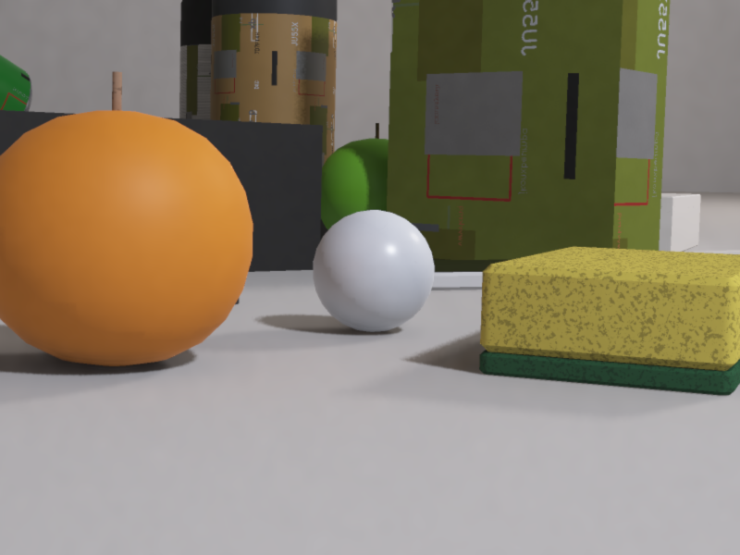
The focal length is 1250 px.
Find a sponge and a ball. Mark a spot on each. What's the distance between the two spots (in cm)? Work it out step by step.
Sponge: at (615, 319), depth ≈ 31.4 cm
Ball: at (373, 271), depth ≈ 38.8 cm
Gap across the image ≈ 6.2 cm
Depth gap = 38.8 - 31.4 = 7.4 cm
Distance = √(gap across the image² + depth gap²) = √(6.2² + 7.4²) = 9.7 cm
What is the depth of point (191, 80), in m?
1.020
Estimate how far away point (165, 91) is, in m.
3.558
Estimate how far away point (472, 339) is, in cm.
39.6
